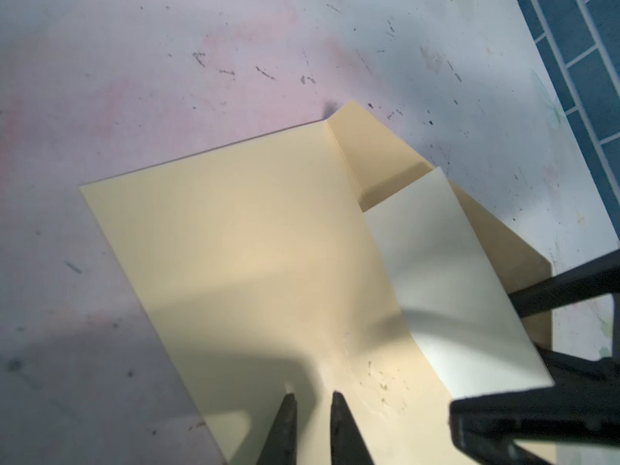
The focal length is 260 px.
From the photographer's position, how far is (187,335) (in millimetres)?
87

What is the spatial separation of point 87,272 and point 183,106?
0.229ft

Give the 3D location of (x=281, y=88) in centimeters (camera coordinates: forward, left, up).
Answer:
(14.1, 1.5, 6.9)

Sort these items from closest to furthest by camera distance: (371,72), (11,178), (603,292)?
(11,178) < (603,292) < (371,72)

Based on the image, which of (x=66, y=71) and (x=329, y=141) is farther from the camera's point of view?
(x=329, y=141)

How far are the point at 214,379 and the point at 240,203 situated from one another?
0.06 meters

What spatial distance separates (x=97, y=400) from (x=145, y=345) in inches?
0.68

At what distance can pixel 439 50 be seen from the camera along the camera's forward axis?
24.4 centimetres

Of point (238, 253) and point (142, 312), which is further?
point (238, 253)

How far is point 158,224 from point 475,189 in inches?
8.65

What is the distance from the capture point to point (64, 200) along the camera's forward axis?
84mm

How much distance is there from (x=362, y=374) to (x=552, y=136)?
0.40 meters

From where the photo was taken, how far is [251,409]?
89 mm

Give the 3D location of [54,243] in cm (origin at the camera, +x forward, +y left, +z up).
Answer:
(7.9, 7.8, -0.3)

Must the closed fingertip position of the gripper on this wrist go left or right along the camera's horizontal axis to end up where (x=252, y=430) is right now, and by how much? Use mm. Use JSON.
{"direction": "left", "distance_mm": 20}

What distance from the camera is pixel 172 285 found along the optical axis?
9.0 cm

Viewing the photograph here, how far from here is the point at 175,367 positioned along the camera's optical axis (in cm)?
8.3

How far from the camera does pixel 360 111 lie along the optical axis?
0.475 ft

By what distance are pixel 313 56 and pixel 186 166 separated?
0.10m

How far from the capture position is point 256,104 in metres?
0.13

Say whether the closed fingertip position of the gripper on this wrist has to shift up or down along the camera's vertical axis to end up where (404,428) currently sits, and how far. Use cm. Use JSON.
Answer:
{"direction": "down", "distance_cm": 2.6}

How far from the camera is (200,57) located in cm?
12.3

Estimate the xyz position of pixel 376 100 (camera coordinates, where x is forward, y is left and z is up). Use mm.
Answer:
(178, -44, 80)

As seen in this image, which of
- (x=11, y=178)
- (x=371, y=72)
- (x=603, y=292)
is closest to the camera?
(x=11, y=178)

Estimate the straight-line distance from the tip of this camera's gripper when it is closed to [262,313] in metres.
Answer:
0.04

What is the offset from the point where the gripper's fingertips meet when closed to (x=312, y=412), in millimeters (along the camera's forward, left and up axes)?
(8, -1, -8)

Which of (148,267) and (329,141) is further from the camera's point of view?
(329,141)
